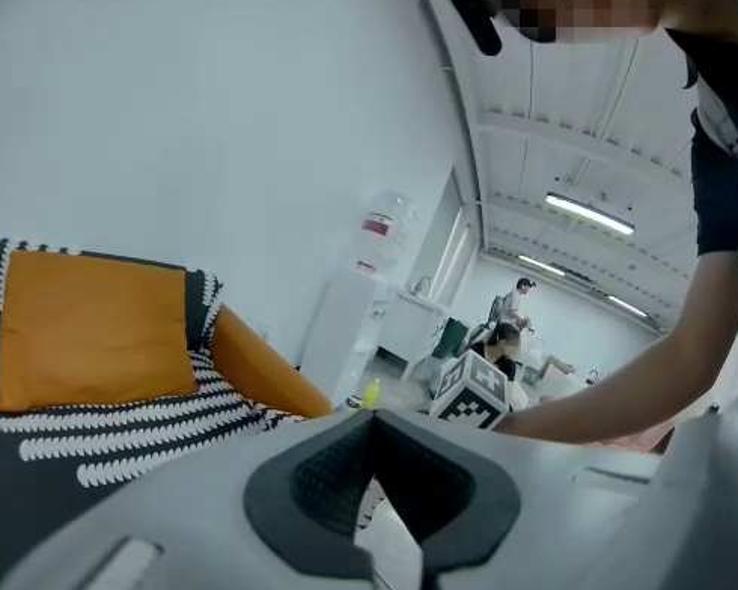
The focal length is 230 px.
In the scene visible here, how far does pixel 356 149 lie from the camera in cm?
109.7

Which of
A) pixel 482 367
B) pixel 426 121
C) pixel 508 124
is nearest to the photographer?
pixel 482 367

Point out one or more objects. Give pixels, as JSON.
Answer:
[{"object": "blanket", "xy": [73, 438]}]

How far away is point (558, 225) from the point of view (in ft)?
9.75

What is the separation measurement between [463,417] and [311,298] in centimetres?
114.2

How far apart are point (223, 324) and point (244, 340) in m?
0.14

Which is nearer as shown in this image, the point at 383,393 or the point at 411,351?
the point at 383,393

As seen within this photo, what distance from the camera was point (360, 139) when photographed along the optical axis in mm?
1086

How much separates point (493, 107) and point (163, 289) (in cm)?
304.7

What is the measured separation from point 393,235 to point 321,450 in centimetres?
123.0

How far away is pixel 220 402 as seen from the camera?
52.1cm

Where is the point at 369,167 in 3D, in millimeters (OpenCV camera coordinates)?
(3, -749, 1237)

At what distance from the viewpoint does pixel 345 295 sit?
128.1cm

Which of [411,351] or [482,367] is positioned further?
[411,351]

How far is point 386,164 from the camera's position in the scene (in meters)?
1.34

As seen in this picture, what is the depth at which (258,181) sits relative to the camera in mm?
774

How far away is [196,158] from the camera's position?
1.852 feet

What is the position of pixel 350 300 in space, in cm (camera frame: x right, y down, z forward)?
(-10.6, 2.9, 126.6)
